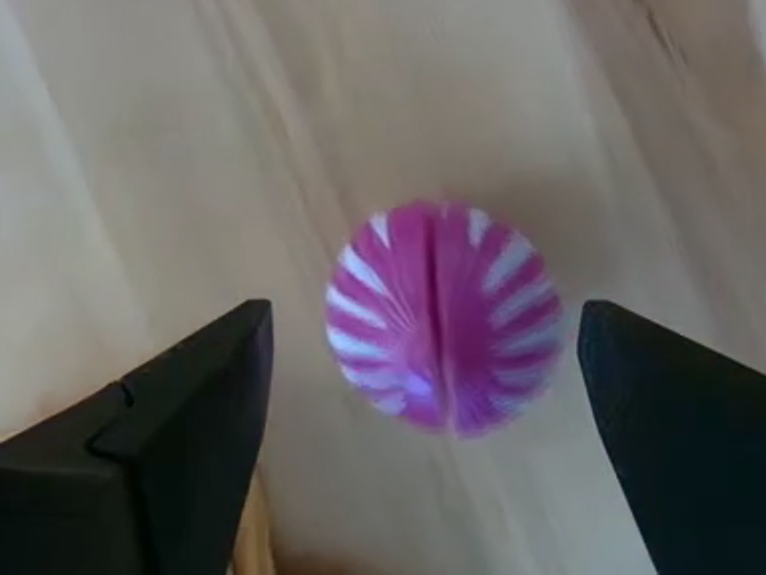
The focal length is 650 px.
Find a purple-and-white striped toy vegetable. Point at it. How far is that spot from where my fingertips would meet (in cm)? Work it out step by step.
Where the fingertips would meet: pixel (442, 334), depth: about 11.0 cm
Purple-and-white striped toy vegetable: pixel (441, 316), depth: about 12.4 cm
Forward = object depth - fingertip depth = 12.4 - 11.0 = 1.4 cm
Right of the fingertips: about 0.1 cm
Down from the fingertips: about -0.1 cm
Straight-line distance = sqrt(forward^2 + right^2 + down^2) = sqrt(1.4^2 + 0.1^2 + (-0.1)^2) = 1.4 cm
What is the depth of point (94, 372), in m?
0.183
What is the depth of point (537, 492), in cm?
17.9
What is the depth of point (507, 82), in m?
0.161
